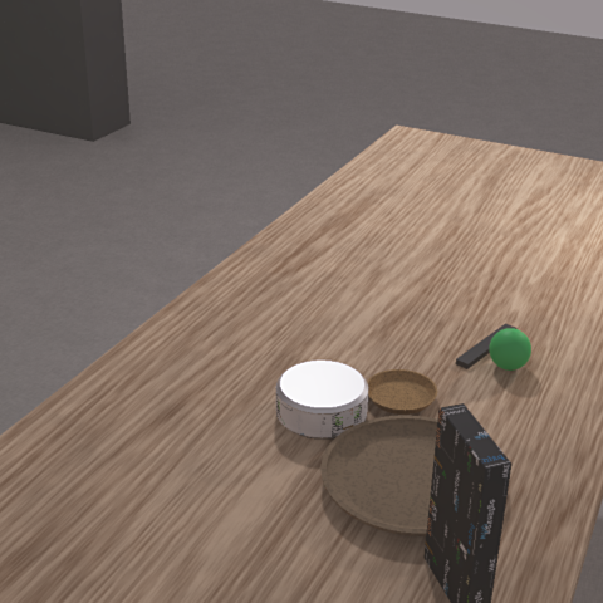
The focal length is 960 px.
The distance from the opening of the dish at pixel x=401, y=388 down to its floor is 0.8 centimetres.
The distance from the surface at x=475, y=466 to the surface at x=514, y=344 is 34.4 centimetres.
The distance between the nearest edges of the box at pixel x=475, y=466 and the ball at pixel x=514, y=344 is 26.5 centimetres.
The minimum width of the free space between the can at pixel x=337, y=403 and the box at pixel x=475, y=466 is 16.2 centimetres.
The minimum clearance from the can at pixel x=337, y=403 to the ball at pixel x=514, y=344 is 14.7 centimetres.
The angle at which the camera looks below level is 29 deg.
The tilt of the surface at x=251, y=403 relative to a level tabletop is 0 deg.
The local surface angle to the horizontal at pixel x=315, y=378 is 0 deg.
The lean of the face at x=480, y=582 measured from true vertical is 0 deg.
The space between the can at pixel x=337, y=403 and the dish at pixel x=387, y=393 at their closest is 0.5 centimetres.
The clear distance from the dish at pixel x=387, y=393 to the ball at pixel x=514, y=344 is 7.3 centimetres.
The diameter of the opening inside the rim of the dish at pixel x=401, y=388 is 6.6 centimetres.
